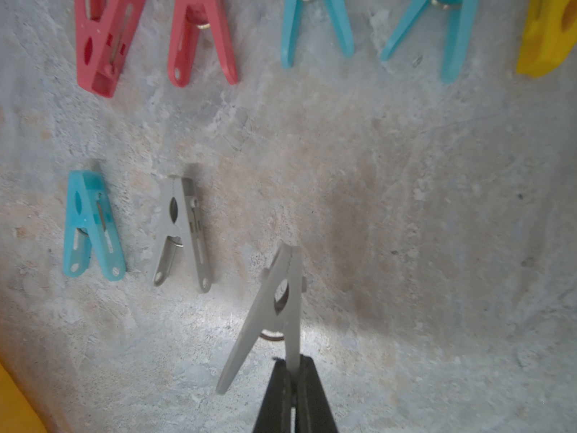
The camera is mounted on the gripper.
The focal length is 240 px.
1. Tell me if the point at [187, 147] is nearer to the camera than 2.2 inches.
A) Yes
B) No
B) No
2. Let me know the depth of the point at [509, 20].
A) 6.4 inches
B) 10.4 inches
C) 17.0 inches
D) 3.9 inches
D) 3.9 inches
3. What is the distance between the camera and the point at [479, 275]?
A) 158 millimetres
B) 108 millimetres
B) 108 millimetres
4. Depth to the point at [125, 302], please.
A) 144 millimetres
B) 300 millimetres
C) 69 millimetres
A) 144 millimetres
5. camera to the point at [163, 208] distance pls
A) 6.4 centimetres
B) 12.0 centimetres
B) 12.0 centimetres
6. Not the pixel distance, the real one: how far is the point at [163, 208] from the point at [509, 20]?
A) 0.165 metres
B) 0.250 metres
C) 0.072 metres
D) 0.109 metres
A) 0.165 metres
